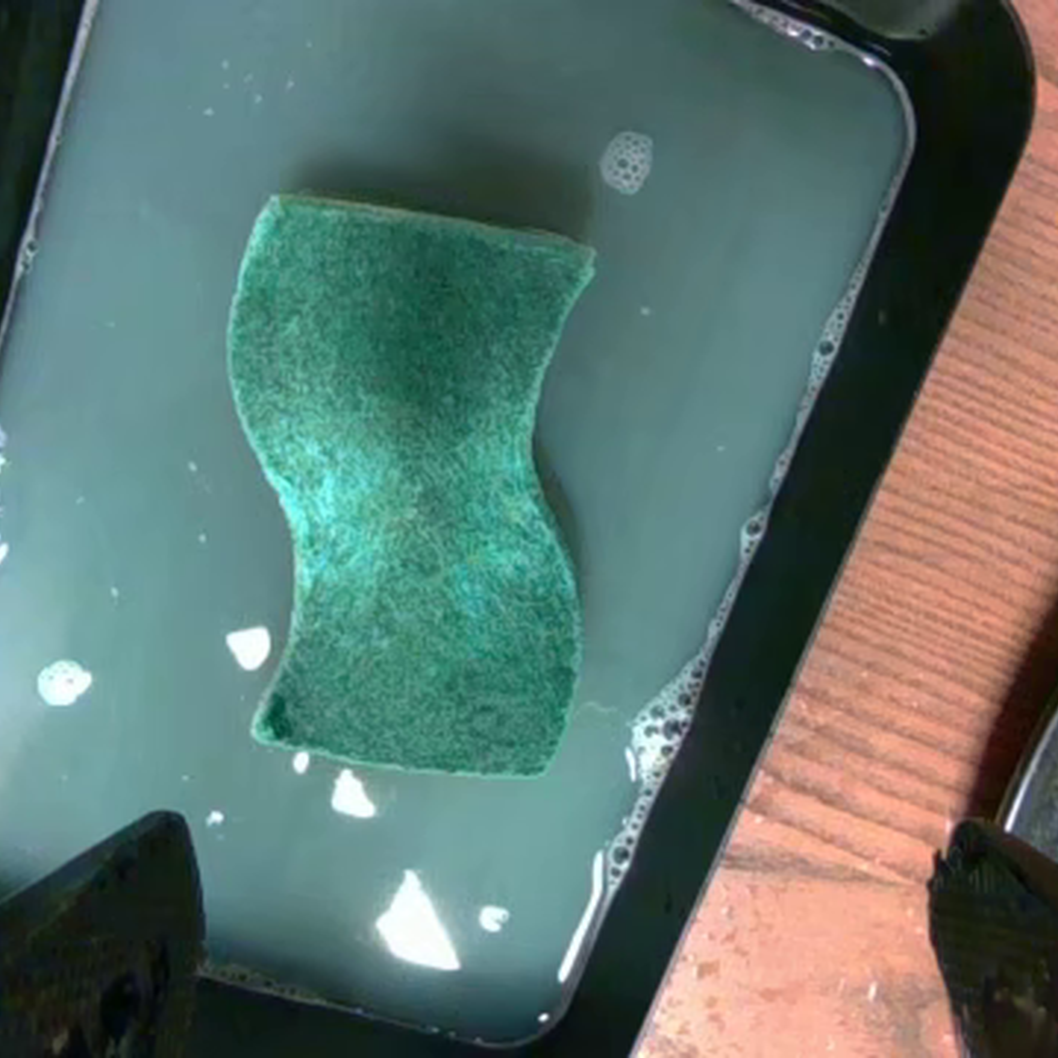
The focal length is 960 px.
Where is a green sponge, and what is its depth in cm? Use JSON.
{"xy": [401, 307], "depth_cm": 17.3}
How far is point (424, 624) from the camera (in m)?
0.185
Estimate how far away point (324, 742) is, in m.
0.187
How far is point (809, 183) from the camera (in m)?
0.211
